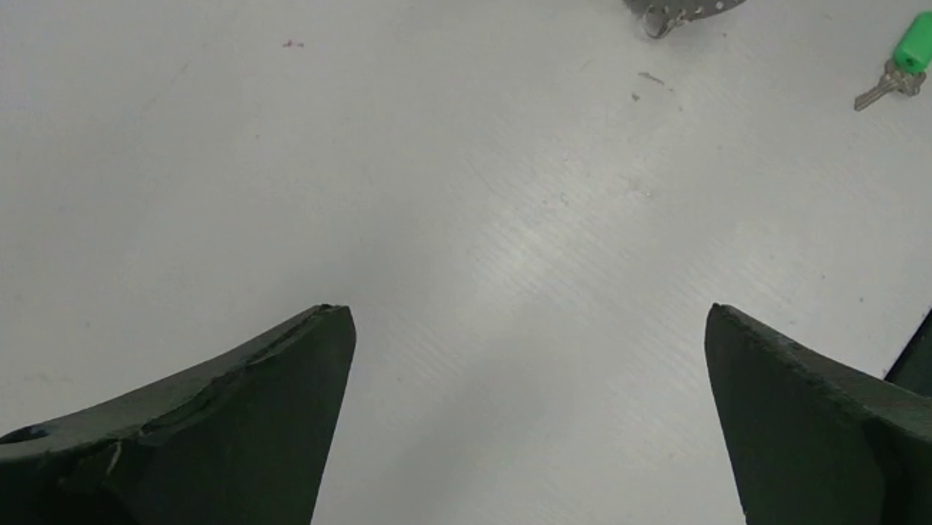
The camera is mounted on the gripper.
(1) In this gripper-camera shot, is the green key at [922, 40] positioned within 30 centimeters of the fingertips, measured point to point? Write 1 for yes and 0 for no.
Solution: 0
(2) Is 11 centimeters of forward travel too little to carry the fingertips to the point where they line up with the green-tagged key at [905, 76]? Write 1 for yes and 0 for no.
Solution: 1
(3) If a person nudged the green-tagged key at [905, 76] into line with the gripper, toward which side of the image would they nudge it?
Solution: left
